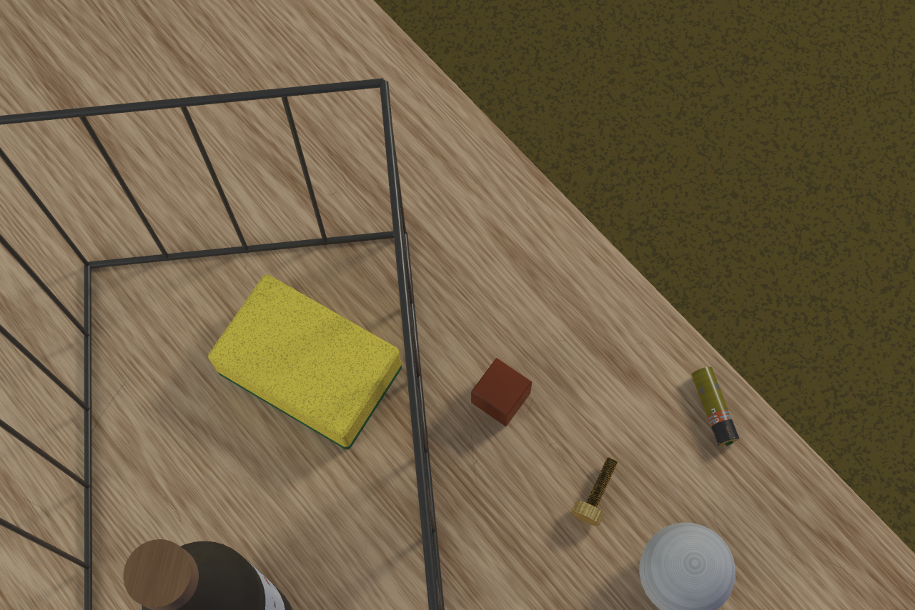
Q1. 0.4 m: is the cube near (x=501, y=391) farther than that from the camera? (Y/N)
A1. Y.

Q2. Based on this photo, what's the distance between the battery near (x=715, y=406) and the sponge near (x=306, y=361)? Tell me briefly.
A2. Roughly 0.262 m.

Q3. Let me check the distance from the cube near (x=501, y=391) to the ball near (x=687, y=568). Tell me briefly.
A3. Estimated: 0.159 m.

Q4. distance camera the ball near (x=687, y=568)
Tell me briefly.
A4. Somewhere near 0.730 m.

Q5. Estimate the camera's range to the surface at (x=264, y=410). Answer in a sentence.
A5. That's 0.825 m.

